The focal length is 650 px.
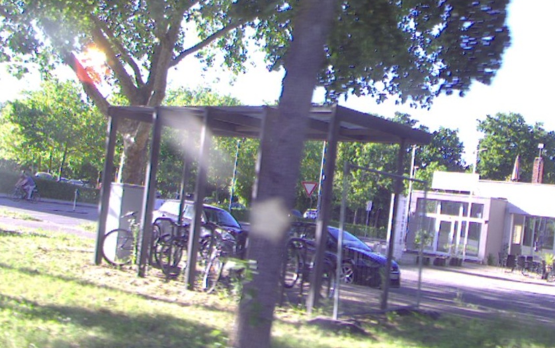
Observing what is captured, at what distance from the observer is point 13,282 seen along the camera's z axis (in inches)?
360

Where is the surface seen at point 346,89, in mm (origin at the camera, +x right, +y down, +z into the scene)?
(769, -869, 7116)

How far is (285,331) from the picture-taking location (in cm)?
753

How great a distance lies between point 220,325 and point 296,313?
1591mm

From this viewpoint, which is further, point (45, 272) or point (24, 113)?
point (24, 113)

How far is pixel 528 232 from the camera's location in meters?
44.6

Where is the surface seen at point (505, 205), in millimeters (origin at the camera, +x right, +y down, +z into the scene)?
(13601, 1763, 37675)

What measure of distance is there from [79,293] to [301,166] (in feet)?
17.3

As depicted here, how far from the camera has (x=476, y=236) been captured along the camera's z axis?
41.2m

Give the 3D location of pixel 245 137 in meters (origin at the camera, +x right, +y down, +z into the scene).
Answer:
(-0.58, -0.65, 12.70)

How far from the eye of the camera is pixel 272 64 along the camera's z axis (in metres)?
6.97

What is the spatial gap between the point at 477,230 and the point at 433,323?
33980 millimetres

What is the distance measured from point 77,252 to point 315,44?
9.89 m

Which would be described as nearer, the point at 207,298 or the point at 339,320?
the point at 339,320

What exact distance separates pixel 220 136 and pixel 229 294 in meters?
4.25

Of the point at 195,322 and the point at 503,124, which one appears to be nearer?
the point at 195,322

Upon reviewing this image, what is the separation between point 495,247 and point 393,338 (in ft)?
103

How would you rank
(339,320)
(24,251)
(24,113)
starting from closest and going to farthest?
1. (339,320)
2. (24,251)
3. (24,113)

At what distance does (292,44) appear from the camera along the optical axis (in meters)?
4.16

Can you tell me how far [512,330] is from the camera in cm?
879

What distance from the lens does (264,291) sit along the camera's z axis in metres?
4.00

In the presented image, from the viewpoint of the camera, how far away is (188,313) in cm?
804

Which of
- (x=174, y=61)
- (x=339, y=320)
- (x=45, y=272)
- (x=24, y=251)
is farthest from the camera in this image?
(x=174, y=61)
